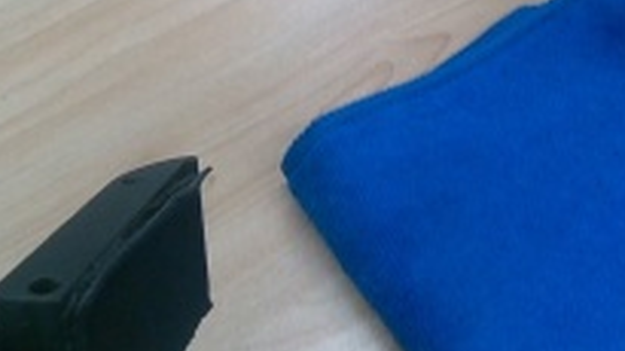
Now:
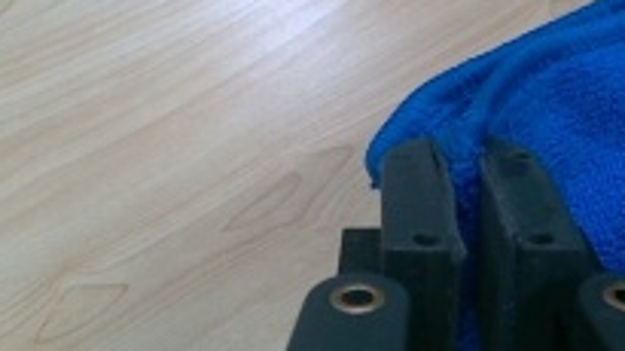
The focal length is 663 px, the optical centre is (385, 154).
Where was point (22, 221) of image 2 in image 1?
[98, 104]
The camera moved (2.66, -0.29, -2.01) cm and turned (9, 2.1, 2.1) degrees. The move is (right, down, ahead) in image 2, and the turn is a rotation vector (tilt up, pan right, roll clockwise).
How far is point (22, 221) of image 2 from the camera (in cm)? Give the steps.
In image 1: (98, 104)
Lens distortion: small
Without the rotation = (98, 104) rotated by (-9, -2.1, -2.1) degrees = (68, 220)
Disparity in x = 68 - 22 = 46 px
Pixels from centre = 68 - 385 = -317 px
Depth = (focal length * move right - pixels from centre * move ahead) / disparity = (663 * 2.66 - (-317) * (-2.01)) / 46 = (1763.58 - 637.17) / 46 = 1126.41 / 46 = 24.5 cm
